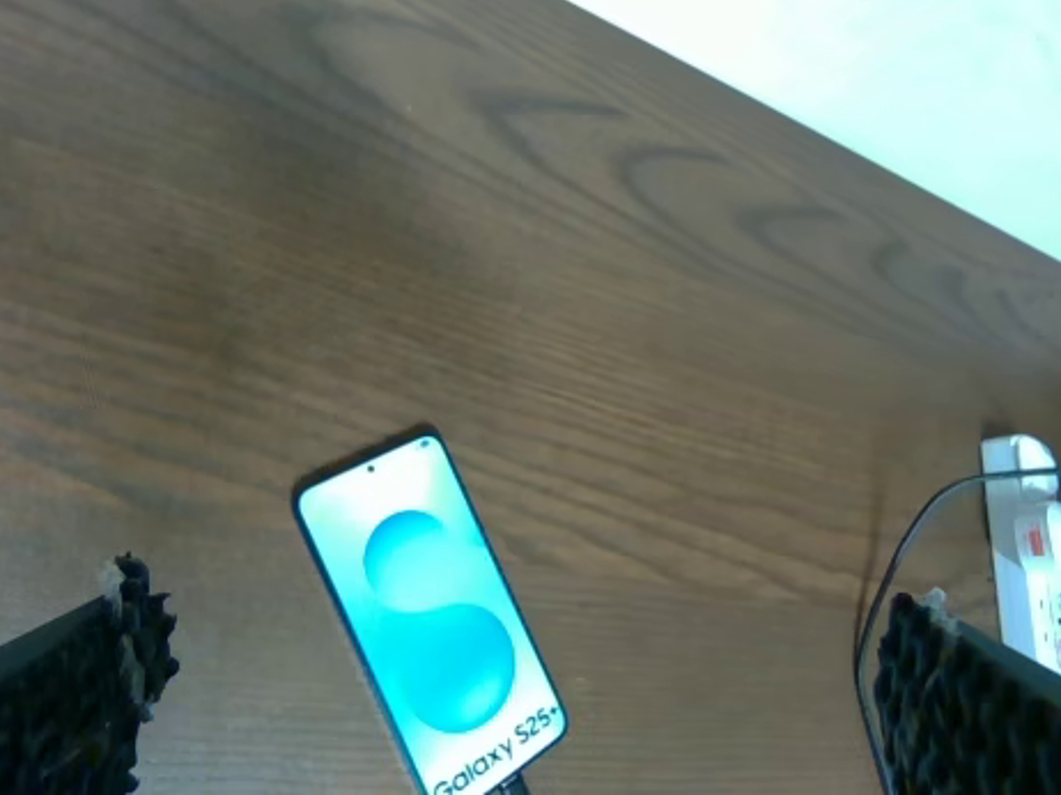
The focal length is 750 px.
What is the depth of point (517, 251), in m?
0.410
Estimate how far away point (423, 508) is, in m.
0.340
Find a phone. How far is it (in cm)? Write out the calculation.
Pixel: (380, 504)
Endpoints: (358, 650), (507, 583)
Size in the image = √((507 - 358)² + (650 - 583)²) = 163 px
Physical size ≈ 7.3 cm
Distance from the camera = focal length · physical size / size in the image = 750 · 7.3 / 163 = 33.6 cm
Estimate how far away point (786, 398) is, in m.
0.487
